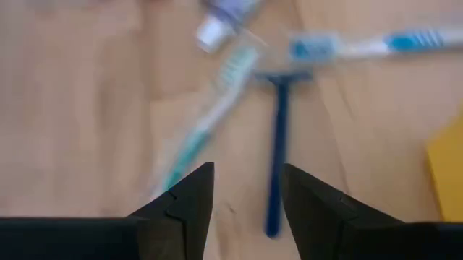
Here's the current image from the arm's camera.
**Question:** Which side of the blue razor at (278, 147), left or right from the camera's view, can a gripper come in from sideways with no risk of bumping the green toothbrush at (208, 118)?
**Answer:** Right.

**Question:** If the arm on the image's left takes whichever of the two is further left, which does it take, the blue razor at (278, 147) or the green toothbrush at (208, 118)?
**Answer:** The green toothbrush.

